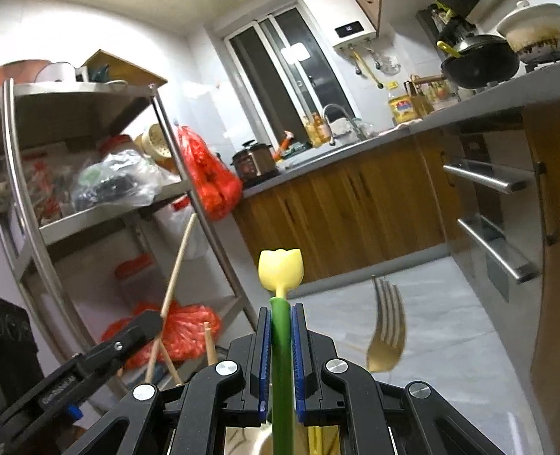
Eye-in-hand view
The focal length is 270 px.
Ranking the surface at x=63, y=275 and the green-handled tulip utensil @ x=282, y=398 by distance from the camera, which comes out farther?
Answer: The surface at x=63, y=275 is further away.
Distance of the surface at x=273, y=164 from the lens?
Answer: Somewhere near 176.1 cm.
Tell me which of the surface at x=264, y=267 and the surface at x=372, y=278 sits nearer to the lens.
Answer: The surface at x=264, y=267 is closer.
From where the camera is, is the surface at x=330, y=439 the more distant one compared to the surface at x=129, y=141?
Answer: no
